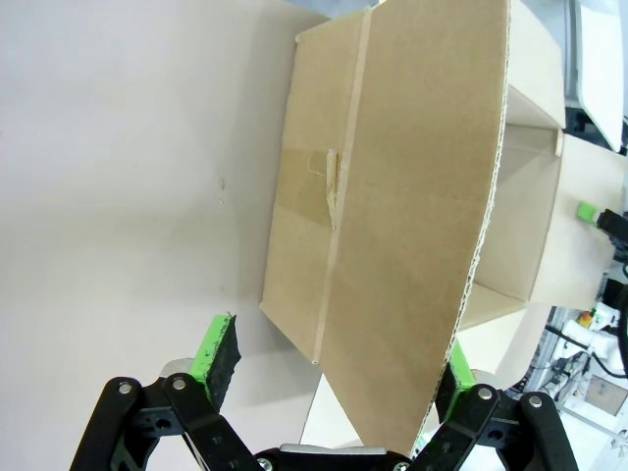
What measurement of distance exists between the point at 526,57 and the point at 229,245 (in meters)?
0.37

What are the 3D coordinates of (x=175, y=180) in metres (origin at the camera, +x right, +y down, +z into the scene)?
(-0.111, -0.048, 0.267)

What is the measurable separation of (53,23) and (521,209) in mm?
559

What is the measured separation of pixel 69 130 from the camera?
8.38 inches

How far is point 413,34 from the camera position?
156 mm

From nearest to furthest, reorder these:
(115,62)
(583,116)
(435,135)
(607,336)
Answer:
(435,135) < (115,62) < (607,336) < (583,116)

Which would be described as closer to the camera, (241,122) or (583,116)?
(241,122)

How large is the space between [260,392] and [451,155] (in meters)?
0.33

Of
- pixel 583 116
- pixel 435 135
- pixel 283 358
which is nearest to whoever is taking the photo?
pixel 435 135

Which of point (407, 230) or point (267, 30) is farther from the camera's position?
point (267, 30)

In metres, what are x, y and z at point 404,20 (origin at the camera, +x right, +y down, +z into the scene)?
(0.048, -0.117, 0.160)

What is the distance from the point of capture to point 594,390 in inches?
65.08

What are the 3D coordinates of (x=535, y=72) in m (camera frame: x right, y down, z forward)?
(0.249, -0.191, 0.317)

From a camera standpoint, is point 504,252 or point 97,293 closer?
point 97,293

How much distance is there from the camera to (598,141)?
6.597 feet

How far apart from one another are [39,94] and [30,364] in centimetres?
22.7

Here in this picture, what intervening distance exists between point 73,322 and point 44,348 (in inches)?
1.62

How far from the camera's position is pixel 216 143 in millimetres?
277

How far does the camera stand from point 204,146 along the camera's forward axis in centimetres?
27.3

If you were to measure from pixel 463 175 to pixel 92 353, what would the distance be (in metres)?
0.31

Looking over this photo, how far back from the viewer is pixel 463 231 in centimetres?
11.8

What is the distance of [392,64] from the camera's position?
170mm

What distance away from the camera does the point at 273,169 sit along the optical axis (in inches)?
12.14
